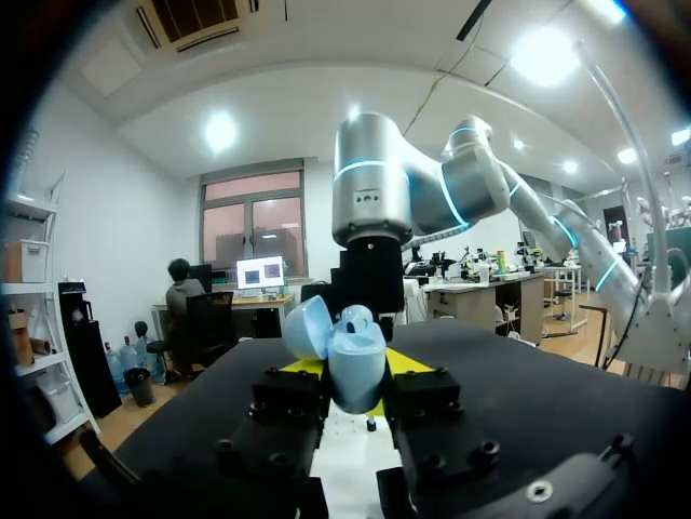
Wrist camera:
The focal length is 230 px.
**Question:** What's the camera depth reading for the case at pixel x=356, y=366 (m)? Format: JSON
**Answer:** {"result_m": 0.09}

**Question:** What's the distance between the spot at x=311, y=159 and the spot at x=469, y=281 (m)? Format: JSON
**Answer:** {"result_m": 2.49}

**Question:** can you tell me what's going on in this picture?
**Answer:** a gripper is holding a small light blue object with an open lid over a black table, with a silver robot arm reaching in and someone sitting at a desk in the back of a lab-like room.

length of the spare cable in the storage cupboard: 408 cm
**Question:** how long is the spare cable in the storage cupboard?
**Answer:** the spare cable is 408 cm long.

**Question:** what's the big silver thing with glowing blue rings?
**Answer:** that's a robot arm.

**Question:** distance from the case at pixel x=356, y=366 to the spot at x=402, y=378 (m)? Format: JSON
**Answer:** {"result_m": 0.02}

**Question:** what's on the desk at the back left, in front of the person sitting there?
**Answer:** it's a computer monitor with its screen on.

